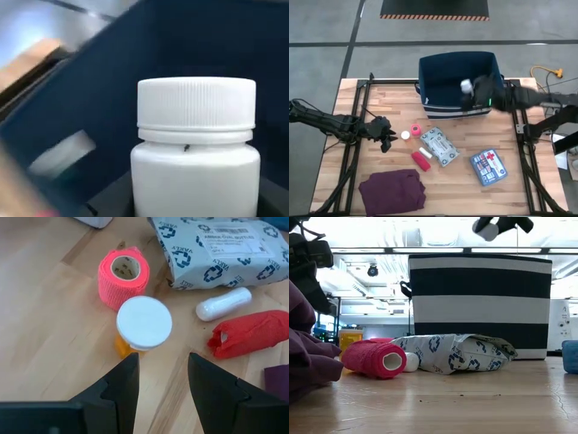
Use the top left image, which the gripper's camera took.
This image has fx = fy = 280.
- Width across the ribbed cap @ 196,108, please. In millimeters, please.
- 14 mm
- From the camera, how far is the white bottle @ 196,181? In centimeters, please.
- 7.1 cm
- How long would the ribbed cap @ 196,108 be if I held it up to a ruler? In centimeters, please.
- 3.4 cm
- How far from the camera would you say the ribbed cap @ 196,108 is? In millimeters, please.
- 71 mm
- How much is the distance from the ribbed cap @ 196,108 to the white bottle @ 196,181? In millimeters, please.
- 19 mm
